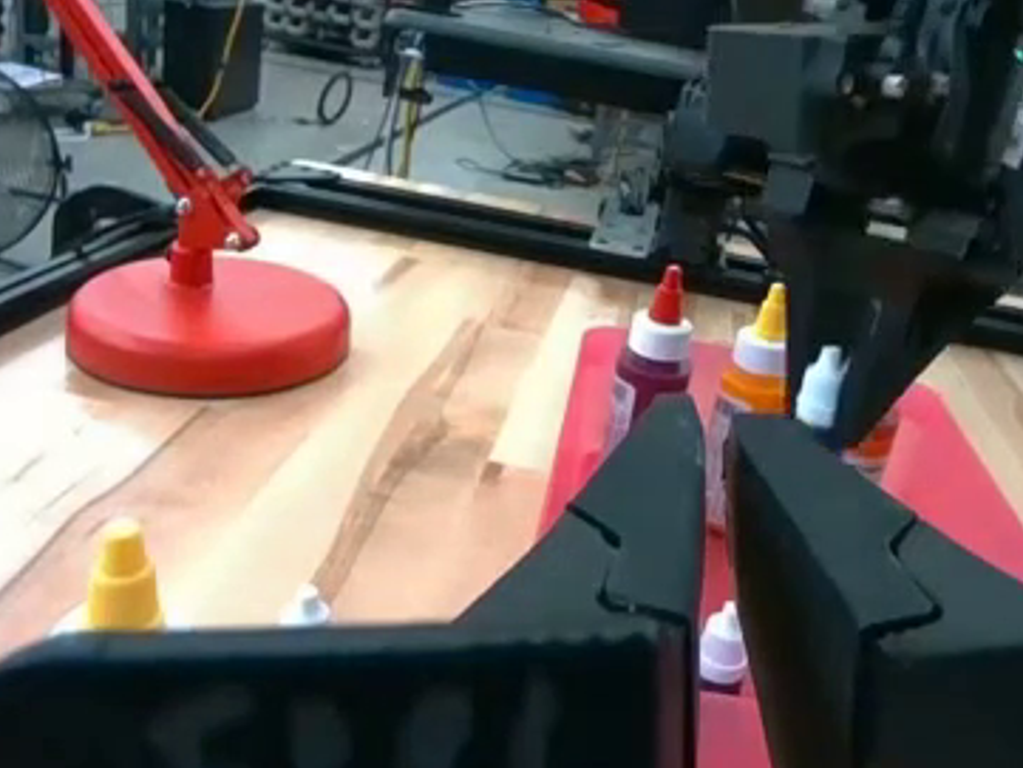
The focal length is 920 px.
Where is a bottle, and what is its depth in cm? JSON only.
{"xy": [653, 358], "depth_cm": 43.4}
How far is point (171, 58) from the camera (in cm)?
376.7
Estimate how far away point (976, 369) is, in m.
0.777
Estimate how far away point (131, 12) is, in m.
3.645
